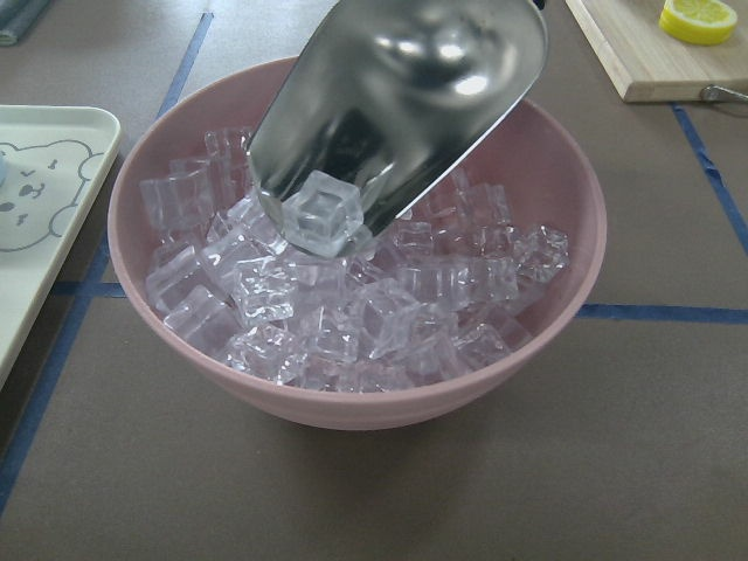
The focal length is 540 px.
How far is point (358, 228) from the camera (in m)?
0.23
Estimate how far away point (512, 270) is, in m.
0.24
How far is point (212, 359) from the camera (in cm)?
17.3
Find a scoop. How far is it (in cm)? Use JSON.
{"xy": [354, 117], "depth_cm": 22.7}
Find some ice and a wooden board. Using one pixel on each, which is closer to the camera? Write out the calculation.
Ice: pixel (320, 227), depth ~ 22.2 cm
Wooden board: pixel (650, 67), depth ~ 43.4 cm
Compare the depths: 22.2 < 43.4
Closer to the camera: ice
